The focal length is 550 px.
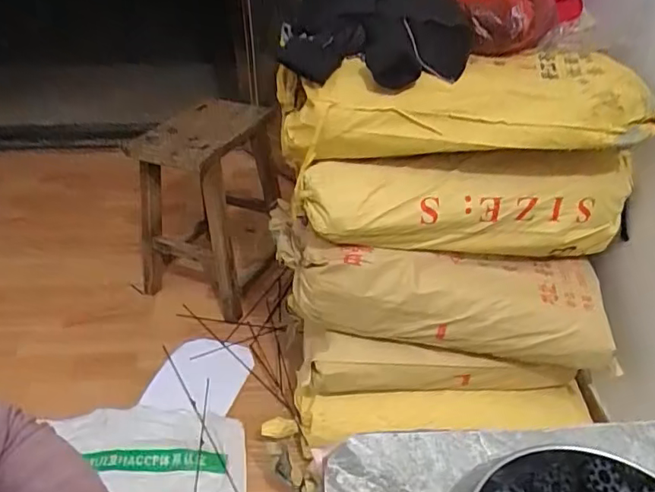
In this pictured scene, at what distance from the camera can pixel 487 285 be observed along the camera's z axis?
3.392 feet

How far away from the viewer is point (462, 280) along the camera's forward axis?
102.5 centimetres

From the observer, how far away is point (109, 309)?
1756mm

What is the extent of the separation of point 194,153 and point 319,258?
1.873 feet

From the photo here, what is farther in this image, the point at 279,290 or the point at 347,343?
the point at 279,290

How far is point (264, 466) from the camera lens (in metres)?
1.250

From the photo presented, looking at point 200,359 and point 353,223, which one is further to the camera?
point 200,359

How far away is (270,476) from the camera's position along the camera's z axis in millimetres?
1196

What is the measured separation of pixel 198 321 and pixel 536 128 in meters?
1.157

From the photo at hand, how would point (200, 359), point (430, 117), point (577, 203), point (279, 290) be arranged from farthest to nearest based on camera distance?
point (279, 290) > point (200, 359) > point (577, 203) > point (430, 117)

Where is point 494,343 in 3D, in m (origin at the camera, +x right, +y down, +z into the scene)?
(0.320, 0.187, 1.049)

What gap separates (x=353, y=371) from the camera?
3.601ft

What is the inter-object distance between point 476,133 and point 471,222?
0.158 metres

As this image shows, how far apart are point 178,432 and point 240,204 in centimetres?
88.9

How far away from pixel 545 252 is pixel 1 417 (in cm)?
99.2

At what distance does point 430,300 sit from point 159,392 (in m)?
0.786

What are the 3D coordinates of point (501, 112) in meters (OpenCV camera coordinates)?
(0.289, -0.221, 0.915)

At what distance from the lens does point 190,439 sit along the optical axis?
4.256 feet

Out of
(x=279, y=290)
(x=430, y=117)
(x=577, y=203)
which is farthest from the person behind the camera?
(x=279, y=290)

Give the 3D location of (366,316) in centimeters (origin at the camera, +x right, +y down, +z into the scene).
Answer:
(7.5, 13.5, 104.7)

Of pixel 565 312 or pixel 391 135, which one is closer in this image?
pixel 391 135

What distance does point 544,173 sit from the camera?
0.984m

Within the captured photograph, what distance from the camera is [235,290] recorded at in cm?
170.1
